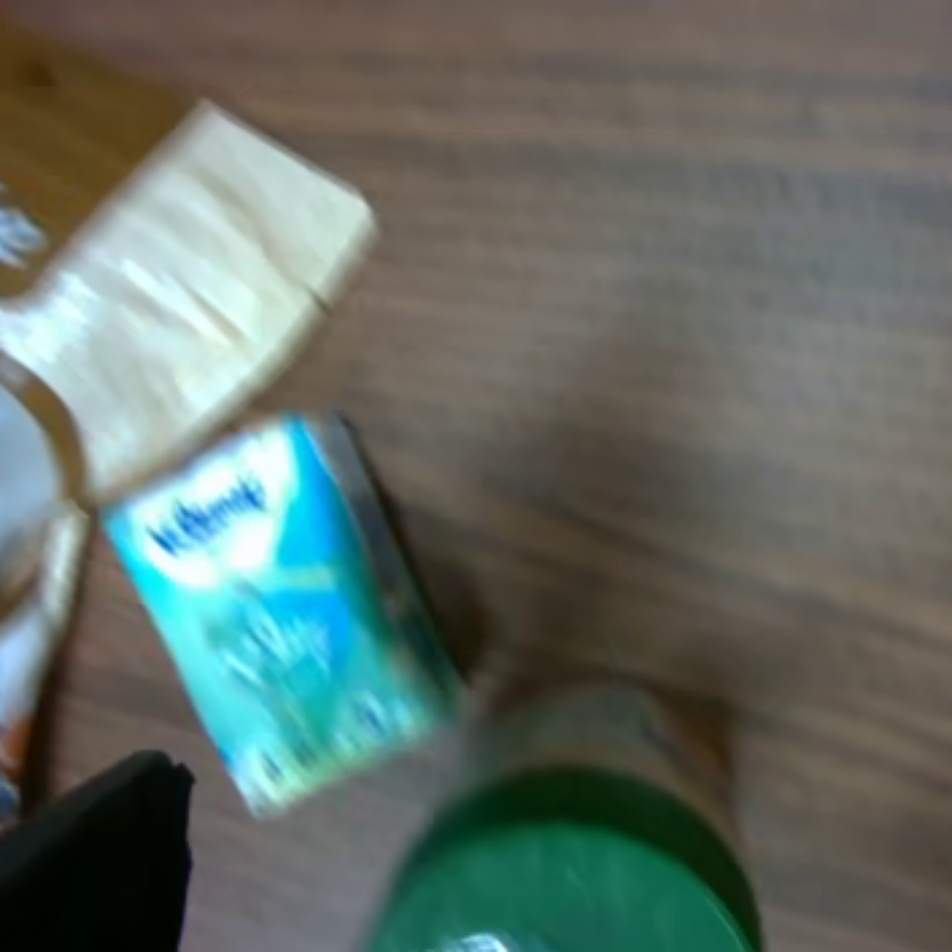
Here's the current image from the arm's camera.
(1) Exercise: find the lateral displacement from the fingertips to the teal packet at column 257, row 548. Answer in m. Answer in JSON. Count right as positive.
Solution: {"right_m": -0.074}
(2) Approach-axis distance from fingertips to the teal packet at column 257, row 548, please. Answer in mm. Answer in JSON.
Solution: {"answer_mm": 92}
